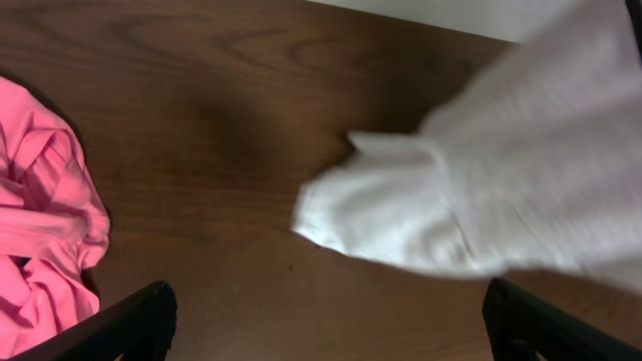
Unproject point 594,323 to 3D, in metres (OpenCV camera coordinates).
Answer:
(0.405, 0.213, 0.483)

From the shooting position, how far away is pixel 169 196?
0.324 m

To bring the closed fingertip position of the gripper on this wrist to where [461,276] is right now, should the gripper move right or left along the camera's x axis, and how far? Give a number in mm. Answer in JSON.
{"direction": "right", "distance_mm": 181}

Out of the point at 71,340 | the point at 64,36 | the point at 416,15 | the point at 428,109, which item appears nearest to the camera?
the point at 71,340

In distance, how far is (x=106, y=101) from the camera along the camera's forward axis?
0.333 meters

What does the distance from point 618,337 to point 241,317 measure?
56.6cm

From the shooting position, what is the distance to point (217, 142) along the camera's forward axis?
362 mm

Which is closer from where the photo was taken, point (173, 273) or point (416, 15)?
point (173, 273)

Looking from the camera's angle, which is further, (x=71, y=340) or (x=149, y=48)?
(x=149, y=48)

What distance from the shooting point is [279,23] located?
458 millimetres

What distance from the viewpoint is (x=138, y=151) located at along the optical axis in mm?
328

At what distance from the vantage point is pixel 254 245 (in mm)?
338

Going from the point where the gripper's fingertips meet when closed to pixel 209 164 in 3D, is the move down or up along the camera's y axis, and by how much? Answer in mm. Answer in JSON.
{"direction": "up", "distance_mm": 51}

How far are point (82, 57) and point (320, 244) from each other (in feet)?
1.054

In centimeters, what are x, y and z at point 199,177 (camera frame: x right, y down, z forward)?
(-13.0, -0.3, 34.1)

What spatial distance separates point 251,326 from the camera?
0.310 m

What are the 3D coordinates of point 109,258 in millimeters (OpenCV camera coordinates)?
(-190, 69, 287)

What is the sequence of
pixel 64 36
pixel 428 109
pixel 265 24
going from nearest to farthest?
pixel 64 36, pixel 265 24, pixel 428 109

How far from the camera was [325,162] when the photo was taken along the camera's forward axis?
1.330 ft

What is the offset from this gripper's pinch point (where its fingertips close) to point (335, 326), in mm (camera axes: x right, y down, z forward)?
(13, 118, 245)

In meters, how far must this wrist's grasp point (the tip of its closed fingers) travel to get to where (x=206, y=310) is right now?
0.248

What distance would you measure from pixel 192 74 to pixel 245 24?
0.113m

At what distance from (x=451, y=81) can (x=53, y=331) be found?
59.8cm

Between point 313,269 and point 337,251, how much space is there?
0.035 metres

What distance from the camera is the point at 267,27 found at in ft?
1.467

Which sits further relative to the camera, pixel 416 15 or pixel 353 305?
pixel 416 15

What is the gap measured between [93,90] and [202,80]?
109 mm
